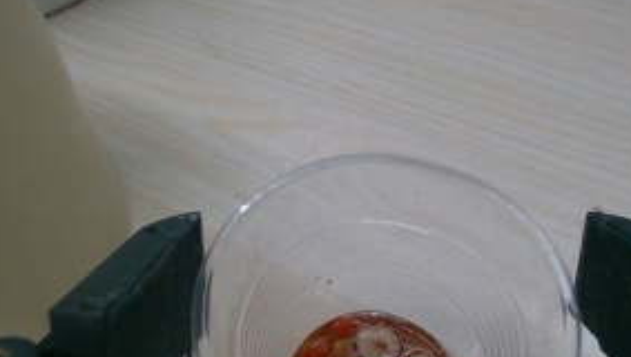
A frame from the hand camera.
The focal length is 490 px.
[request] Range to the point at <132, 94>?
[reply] approximately 0.284 m
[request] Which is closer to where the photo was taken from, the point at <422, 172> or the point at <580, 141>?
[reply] the point at <422, 172>
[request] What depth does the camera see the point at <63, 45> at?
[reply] approximately 0.323 m
